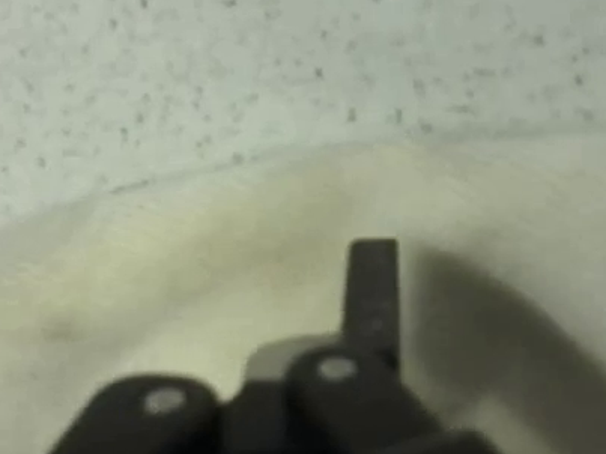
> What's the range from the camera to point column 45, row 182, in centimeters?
24.4 centimeters
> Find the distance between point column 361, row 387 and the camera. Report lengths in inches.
4.8 inches
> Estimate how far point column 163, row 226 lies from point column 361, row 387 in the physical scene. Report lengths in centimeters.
9.1 centimeters
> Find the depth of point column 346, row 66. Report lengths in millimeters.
192 millimeters
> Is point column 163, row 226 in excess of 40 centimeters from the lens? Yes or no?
no
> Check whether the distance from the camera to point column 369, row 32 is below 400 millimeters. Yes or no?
yes
